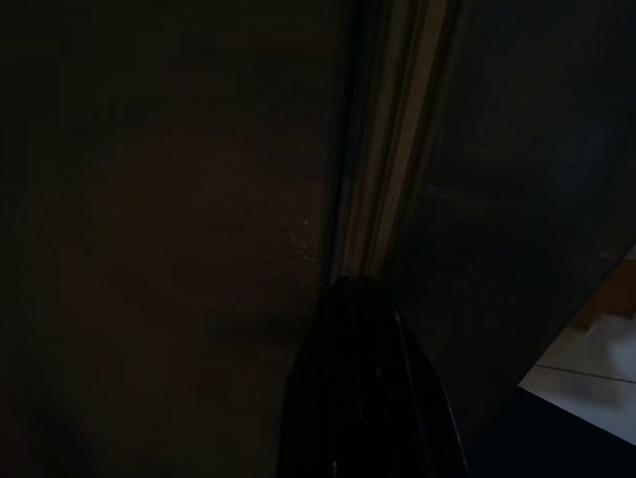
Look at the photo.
What's the range from the camera to the spot at [362, 231] in centimeters?
About 8.9 cm.
how far is it the spot at [335, 145] to the spot at [362, 231]
(Unit: centimeters)
About 1.9 cm.
Is the distance from the camera to the spot at [346, 106] greater than the distance to the spot at [260, 218]?
No.
Find the depth of the spot at [341, 186]. (Unit: centimeters)
About 8.6 cm.
What's the depth of the spot at [379, 285] in this frame in centimeters?
About 9.1 cm.
Distance, the spot at [460, 39] to the spot at [260, 218] in centimeters?
About 5.7 cm.
